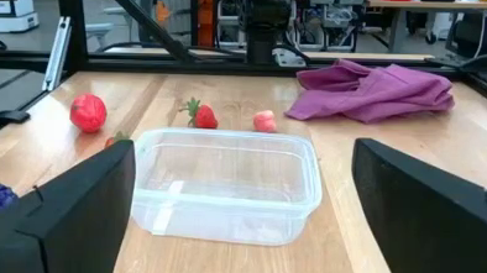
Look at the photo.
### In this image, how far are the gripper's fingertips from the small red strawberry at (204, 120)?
43.2 cm from the fingertips.

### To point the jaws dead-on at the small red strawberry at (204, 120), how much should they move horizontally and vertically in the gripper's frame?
It's 1.0 cm to the left and 17.5 cm down in the gripper's frame.

